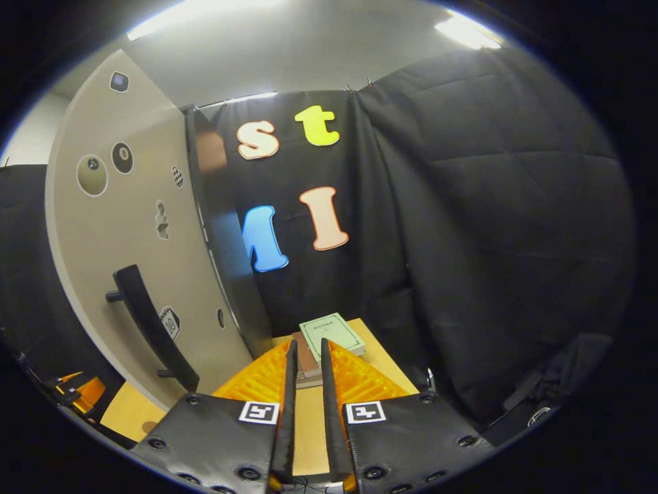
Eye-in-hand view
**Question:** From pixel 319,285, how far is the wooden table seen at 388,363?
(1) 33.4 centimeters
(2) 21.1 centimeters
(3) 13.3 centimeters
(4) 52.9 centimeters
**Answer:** (4) 52.9 centimeters

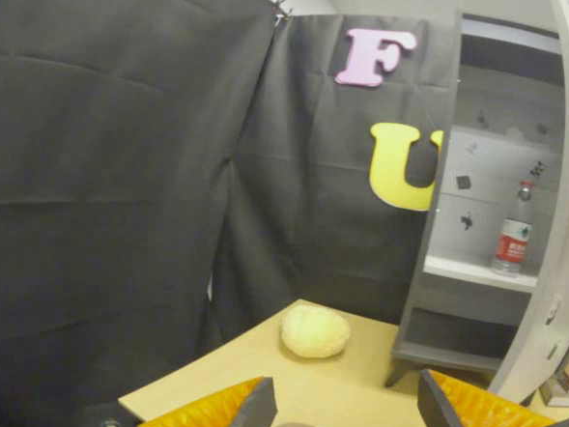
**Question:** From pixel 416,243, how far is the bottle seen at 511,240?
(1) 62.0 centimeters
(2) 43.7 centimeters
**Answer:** (2) 43.7 centimeters

